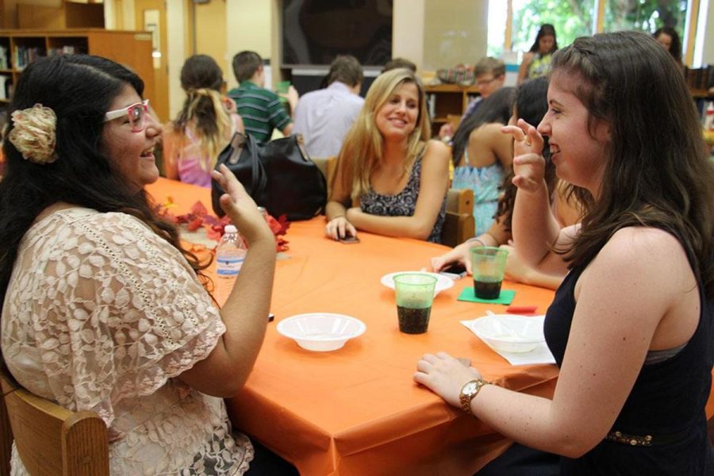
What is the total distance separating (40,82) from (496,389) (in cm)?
103

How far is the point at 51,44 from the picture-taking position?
8211 millimetres

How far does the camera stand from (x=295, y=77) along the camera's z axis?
938cm

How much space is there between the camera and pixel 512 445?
59.9 inches

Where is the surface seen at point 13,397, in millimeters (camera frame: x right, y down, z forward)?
(-587, 271, 1138)

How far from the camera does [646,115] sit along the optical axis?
1126mm

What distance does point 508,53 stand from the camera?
7.96 meters

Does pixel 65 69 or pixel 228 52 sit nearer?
pixel 65 69

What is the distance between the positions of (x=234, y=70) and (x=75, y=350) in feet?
16.5

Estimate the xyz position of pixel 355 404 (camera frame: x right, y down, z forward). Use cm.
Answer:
(0, 31, 126)

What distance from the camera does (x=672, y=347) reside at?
1132mm

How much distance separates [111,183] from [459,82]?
22.6 feet

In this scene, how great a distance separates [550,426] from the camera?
114cm

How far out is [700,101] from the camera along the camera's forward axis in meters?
7.39

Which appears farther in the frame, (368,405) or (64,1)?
(64,1)

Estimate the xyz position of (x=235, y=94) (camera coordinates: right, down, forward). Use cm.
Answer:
(-98, -116, 537)

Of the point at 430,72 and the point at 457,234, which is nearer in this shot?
the point at 457,234

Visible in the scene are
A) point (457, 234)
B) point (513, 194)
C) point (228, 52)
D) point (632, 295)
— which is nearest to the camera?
point (632, 295)

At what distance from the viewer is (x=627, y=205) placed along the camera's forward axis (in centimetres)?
115

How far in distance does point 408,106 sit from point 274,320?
147cm

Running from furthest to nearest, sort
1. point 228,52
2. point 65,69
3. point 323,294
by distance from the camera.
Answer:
point 228,52 > point 323,294 > point 65,69

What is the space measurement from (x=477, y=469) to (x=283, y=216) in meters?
1.32

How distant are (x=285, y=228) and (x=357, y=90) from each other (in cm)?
319
